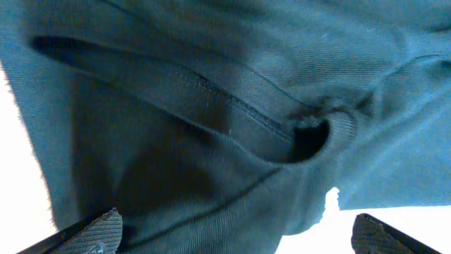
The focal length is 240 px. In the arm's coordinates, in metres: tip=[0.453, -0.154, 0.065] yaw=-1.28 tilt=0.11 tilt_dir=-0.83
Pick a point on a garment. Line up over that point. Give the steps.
Garment: at (212, 108)
Where the gripper would land: (227, 149)
Gap right in the picture ≈ -0.009 m
Gap up in the picture ≈ 0.027 m
Picture right, in the arm's axes = (cos(yaw), sin(yaw)) = (cos(-1.28), sin(-1.28)) = (0.287, -0.958)
Picture up, in the arm's axes = (-sin(yaw), cos(yaw)) = (0.958, 0.287)
Move = gap right * picture right + gap up * picture up = -0.009 * (0.287, -0.958) + 0.027 * (0.958, 0.287) = (0.023, 0.016) m
Target = tip + move = (0.453, -0.154) + (0.023, 0.016) = (0.476, -0.138) m
Length of the move = sqrt(0.023^2 + 0.016^2) = 0.028 m
Lined up to begin with (within 0.02 m)? 0.028 >= 0.02, so no
